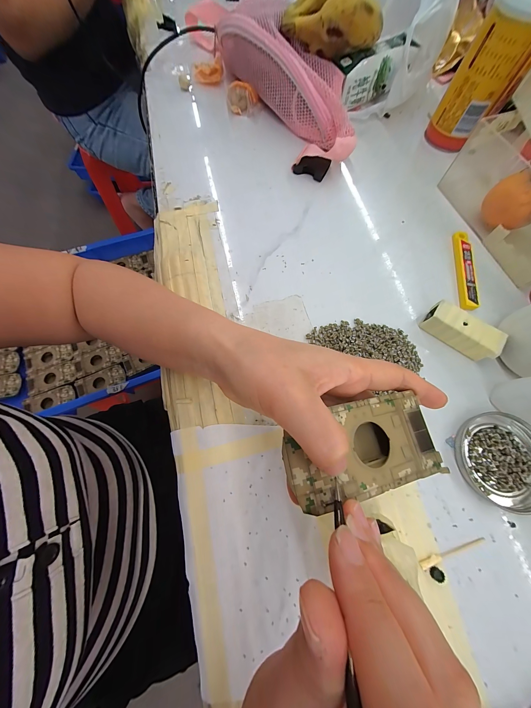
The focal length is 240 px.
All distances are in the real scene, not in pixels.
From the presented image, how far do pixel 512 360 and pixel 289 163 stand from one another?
35.1 centimetres

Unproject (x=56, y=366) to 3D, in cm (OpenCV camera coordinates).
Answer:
(-45.4, 2.7, 51.2)

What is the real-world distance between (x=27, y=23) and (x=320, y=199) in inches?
27.08

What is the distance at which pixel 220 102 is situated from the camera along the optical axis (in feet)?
1.226

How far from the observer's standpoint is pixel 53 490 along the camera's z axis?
17.7 cm

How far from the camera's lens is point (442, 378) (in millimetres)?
241

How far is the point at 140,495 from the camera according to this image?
0.918ft

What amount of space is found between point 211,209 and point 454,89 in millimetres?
338

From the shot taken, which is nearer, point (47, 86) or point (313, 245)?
point (313, 245)

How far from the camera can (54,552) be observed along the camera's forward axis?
0.543 feet

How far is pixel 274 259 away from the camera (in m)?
0.280

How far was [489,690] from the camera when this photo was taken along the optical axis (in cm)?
16.6

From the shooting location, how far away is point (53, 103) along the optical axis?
62.0cm

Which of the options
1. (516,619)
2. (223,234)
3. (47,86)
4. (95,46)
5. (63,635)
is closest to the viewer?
(63,635)

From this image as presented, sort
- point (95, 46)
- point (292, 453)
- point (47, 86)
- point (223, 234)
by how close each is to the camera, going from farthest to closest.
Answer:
point (47, 86)
point (95, 46)
point (223, 234)
point (292, 453)

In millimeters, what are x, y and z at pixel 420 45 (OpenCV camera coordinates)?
(219, -435, 333)

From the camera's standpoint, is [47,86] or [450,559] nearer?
[450,559]

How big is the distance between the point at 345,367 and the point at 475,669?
244mm

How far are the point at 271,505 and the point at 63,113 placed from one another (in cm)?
103.1

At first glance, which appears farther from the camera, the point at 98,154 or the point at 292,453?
the point at 98,154

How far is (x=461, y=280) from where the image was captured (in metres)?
0.264

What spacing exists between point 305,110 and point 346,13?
0.095 meters

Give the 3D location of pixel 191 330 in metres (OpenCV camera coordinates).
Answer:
(-0.049, -0.016, 0.155)
